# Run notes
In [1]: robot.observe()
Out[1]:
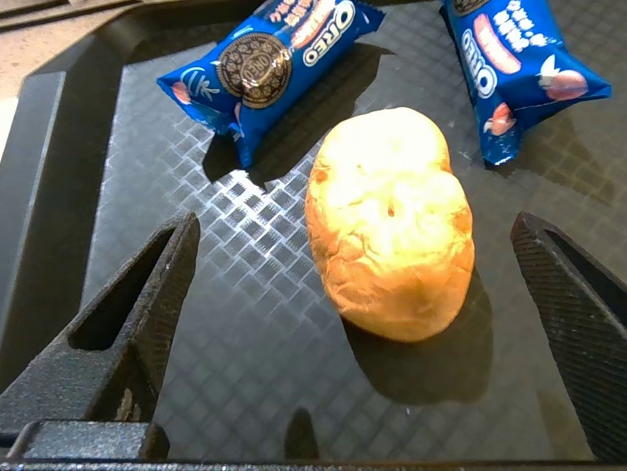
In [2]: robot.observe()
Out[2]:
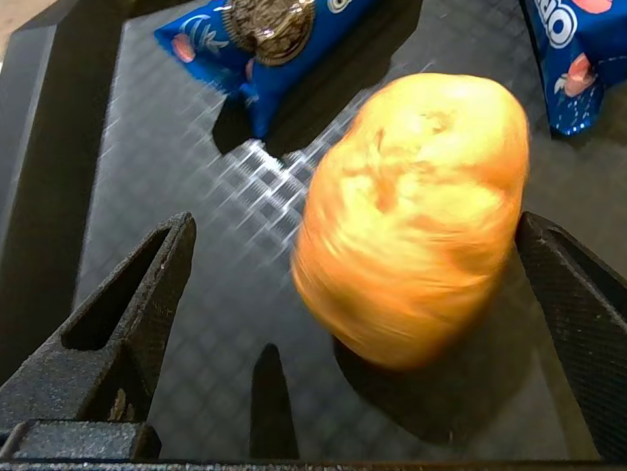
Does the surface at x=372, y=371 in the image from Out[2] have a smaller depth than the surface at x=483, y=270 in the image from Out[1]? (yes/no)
Yes.
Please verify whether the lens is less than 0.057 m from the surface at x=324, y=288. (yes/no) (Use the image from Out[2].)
No.
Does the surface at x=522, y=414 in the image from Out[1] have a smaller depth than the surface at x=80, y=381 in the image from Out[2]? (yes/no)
No.
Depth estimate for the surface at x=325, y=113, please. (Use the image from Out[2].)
0.190 m.
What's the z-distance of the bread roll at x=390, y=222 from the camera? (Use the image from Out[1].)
0.139 m.
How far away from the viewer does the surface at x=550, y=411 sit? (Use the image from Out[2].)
0.136 m.
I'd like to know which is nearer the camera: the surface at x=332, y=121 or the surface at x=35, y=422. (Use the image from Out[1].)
The surface at x=35, y=422.
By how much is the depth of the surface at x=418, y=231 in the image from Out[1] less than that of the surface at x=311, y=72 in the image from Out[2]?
0.061 m.
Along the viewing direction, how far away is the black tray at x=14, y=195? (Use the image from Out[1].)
0.198 m.
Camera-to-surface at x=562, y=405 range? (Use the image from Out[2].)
0.136 m.
